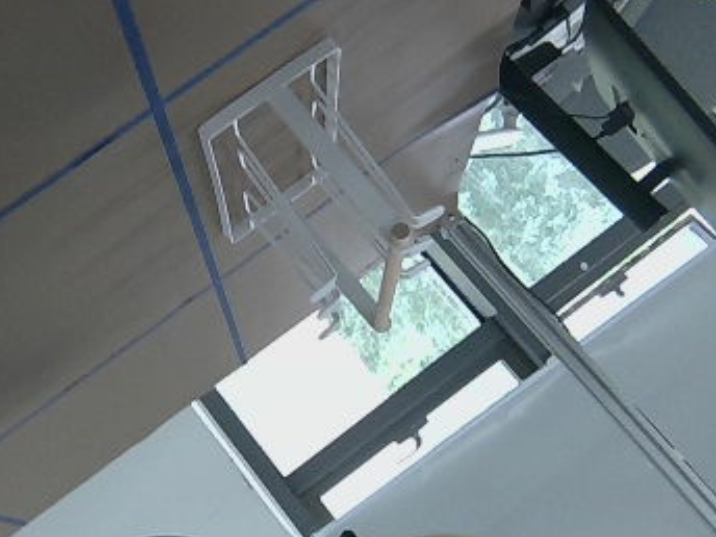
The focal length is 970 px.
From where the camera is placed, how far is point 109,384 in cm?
109.2

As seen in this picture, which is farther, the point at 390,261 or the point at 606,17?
the point at 606,17

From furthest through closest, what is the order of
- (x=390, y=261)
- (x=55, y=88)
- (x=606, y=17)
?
(x=606, y=17), (x=390, y=261), (x=55, y=88)

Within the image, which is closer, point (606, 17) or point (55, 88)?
point (55, 88)

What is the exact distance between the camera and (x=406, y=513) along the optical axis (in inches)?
100.92

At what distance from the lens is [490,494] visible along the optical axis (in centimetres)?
258.8

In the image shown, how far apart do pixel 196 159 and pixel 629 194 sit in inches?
25.76

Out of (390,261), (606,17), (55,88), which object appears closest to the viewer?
(55,88)

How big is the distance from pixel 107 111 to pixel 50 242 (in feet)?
0.460

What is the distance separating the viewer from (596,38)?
1.106m

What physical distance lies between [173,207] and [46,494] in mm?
632

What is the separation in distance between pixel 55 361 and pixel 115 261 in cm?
15.5

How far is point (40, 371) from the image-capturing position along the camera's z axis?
92.5 cm

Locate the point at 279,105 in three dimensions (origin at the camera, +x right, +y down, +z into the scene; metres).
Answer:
(-0.061, -0.127, 0.761)

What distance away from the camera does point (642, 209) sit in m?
1.248

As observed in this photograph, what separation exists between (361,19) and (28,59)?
32.5 cm

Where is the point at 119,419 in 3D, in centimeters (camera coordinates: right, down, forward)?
(-31.0, 19.6, 123.0)

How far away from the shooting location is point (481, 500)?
2582 mm

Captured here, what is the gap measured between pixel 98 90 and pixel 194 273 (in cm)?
39.5

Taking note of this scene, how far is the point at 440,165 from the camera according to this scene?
1282mm

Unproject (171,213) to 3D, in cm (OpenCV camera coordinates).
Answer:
(-16.3, -4.9, 84.2)

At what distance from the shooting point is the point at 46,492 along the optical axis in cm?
127.2
